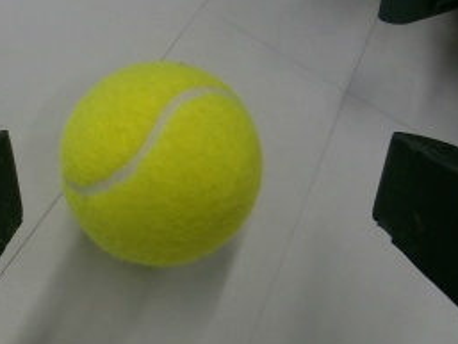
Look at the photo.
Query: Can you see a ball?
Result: yes
